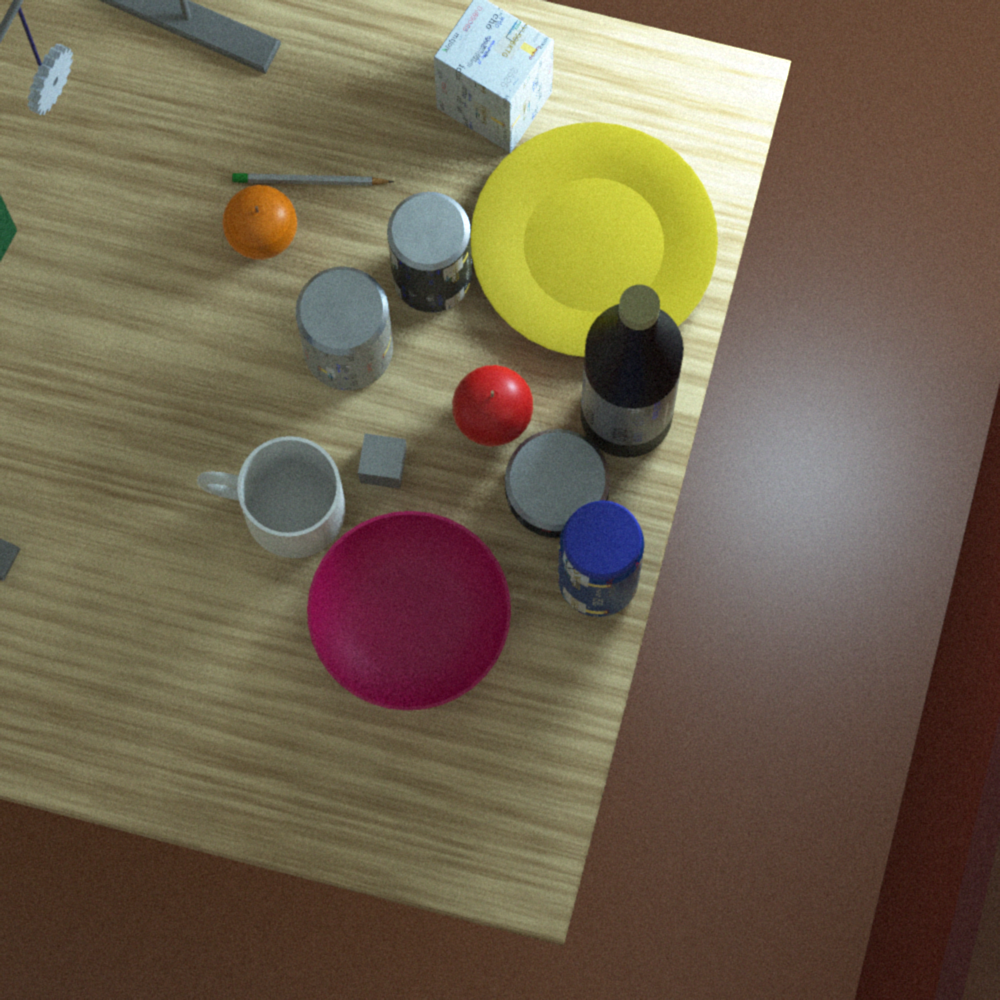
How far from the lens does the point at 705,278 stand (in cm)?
274.8

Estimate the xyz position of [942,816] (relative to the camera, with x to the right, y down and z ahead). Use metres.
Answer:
(0.376, 0.269, 2.832)

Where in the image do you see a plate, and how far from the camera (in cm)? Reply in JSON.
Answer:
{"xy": [590, 231], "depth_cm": 277.4}

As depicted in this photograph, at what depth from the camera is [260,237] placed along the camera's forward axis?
2.73m

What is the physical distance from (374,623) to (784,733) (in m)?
0.78

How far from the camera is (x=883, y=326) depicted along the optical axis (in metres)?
3.46

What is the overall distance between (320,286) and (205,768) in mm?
396

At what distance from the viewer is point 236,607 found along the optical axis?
2.70m

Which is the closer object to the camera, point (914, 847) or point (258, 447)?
point (258, 447)

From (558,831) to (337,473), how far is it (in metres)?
0.34

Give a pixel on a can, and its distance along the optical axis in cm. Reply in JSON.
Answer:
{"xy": [344, 328], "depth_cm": 264.4}

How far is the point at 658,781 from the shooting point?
3.35 metres

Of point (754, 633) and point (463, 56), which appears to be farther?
point (754, 633)

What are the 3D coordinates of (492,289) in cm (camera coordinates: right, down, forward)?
(-0.6, -17.3, 274.8)

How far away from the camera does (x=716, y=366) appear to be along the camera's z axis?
3452 mm

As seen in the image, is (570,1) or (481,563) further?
(570,1)

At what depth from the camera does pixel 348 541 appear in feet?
8.79

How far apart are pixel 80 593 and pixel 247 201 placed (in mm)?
348

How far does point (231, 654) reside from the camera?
2.69 metres
